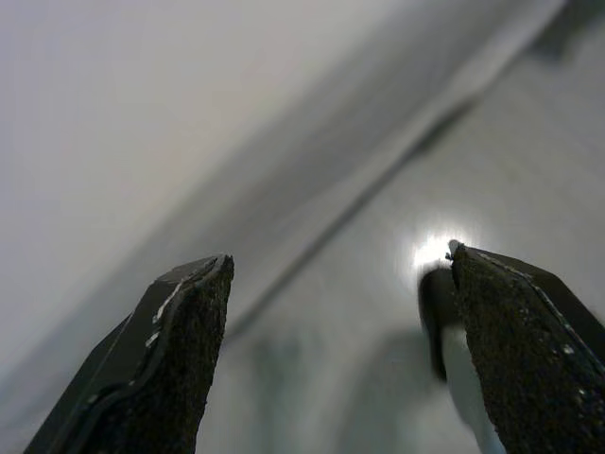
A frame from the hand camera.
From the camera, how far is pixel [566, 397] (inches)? 2.4 in
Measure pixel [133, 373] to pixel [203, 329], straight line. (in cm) 2.4 cm
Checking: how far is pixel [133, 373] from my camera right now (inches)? 2.4 in
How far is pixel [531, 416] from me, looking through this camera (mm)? 70 mm
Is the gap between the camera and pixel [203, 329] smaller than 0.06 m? no
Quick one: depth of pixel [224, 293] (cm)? 10.6 cm
